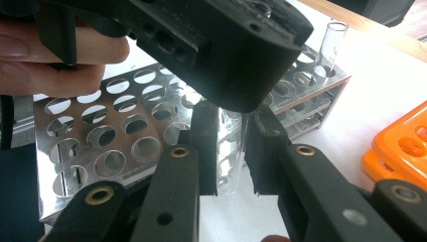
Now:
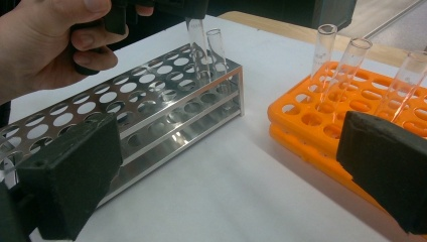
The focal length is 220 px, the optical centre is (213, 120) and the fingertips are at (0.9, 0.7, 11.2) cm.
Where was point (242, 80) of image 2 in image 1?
[341, 92]
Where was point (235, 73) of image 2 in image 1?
[339, 83]
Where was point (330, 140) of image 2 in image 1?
out of view
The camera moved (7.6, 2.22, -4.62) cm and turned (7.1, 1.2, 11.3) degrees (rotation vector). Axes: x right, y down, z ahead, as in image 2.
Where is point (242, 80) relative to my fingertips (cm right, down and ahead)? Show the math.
Match in image 1: (341, 92)
Lens distortion: small
Without the rotation = (341, 92) rotated by (-7.1, -1.2, -11.3) degrees = (328, 96)
Disparity in x = 328 - 242 = 86 px
Pixels from centre = 328 - 213 = 115 px
Depth = (focal length × move right - pixels from centre × move ahead) / disparity = (220 × 7.6 - 115 × (-4.62)) / 86 = (1672 - (-531.3)) / 86 = 2203.3 / 86 = 25.6 cm
Right of the camera = (x - centre x) × depth / focal length = (242 - 213) × 25.6 / 220 = 3.4 cm
Down from the camera = (y - centre y) × depth / focal length = (80 - 120) × 25.6 / 220 = -4.7 cm
Offset = (right, down, depth) - fingertips = (3.4, -4.7, 25.6) - (0.9, 0.7, 11.2) = (2.5, -5.4, 14.4) cm
Between the fingers? no
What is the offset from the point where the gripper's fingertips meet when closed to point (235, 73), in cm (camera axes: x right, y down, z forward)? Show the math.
Match in image 1: (339, 83)
Lens distortion: small
Without the rotation = (339, 83) rotated by (-7.1, -1.2, -11.3) degrees = (324, 88)
Disparity in x = 324 - 235 = 89 px
Pixels from centre = 324 - 213 = 111 px
Depth = (focal length × move right - pixels from centre × move ahead) / disparity = (220 × 7.6 - 111 × (-4.62)) / 89 = (1672 - (-512.82)) / 89 = 2184.82 / 89 = 24.5 cm
Right of the camera = (x - centre x) × depth / focal length = (235 - 213) × 24.5 / 220 = 2.5 cm
Down from the camera = (y - centre y) × depth / focal length = (73 - 120) × 24.5 / 220 = -5.2 cm
Offset = (right, down, depth) - fingertips = (2.5, -5.2, 24.5) - (0.9, 0.7, 11.2) = (1.6, -5.9, 13.3) cm
Between the fingers? no
